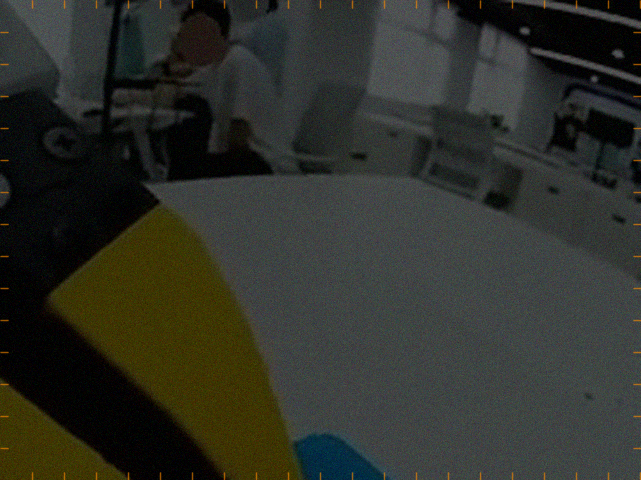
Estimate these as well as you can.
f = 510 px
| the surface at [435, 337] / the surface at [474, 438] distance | 13.0 cm |
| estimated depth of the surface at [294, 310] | 41.7 cm |
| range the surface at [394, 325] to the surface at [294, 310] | 8.6 cm |
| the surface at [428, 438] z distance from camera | 28.8 cm |
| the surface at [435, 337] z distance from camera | 41.8 cm |
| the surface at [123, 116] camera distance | 202.0 cm |
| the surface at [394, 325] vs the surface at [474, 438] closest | the surface at [474, 438] |
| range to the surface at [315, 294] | 45.9 cm |
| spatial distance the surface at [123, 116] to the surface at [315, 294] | 185.9 cm |
